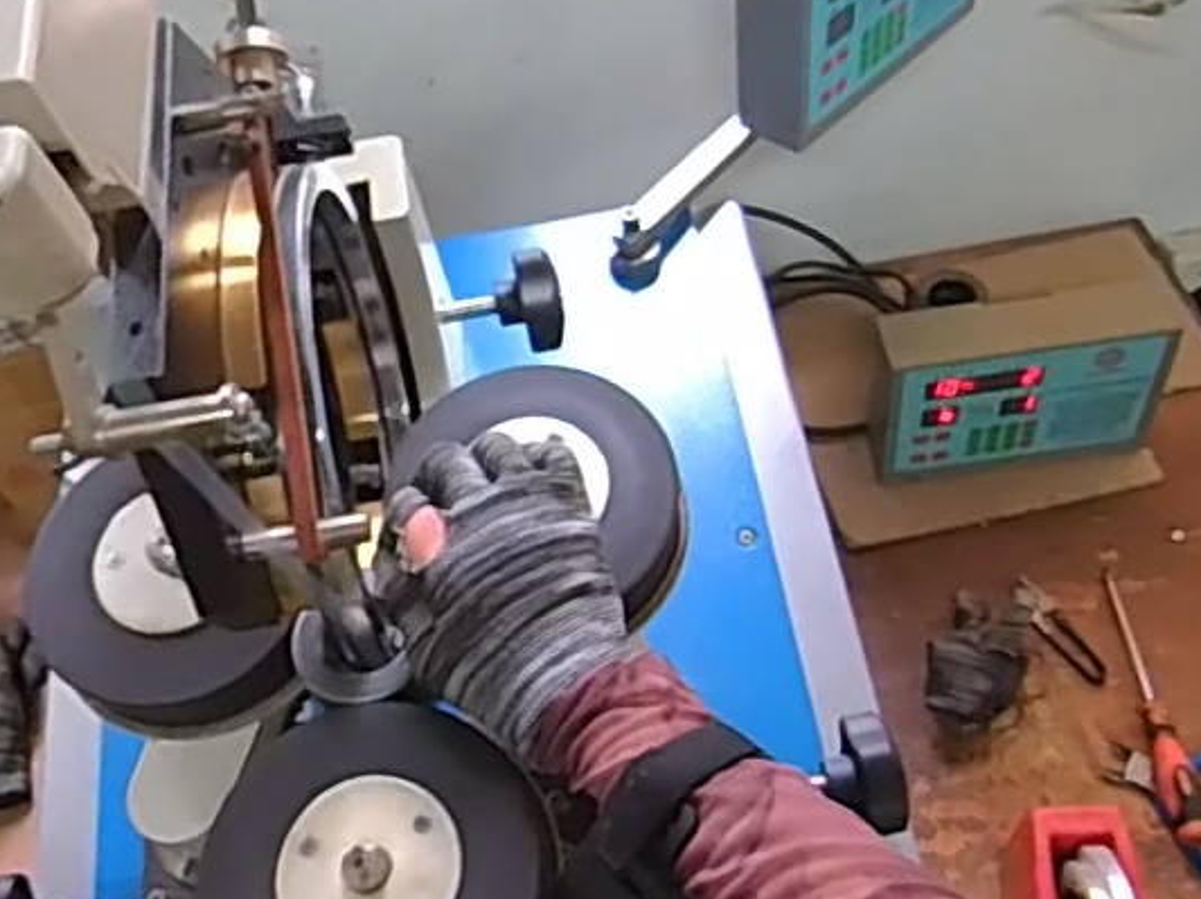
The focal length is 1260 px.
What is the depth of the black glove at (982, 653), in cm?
93.4
